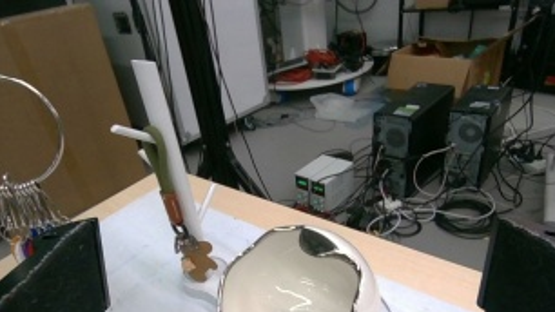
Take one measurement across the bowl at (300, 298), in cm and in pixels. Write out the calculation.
Physical size ~ 13.2 cm
Edge pixels: (218, 306), (379, 306)
Size in pixels = 379 - 218 = 161 px
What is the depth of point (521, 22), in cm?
229.7
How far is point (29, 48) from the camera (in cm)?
159.1
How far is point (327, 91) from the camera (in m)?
2.833
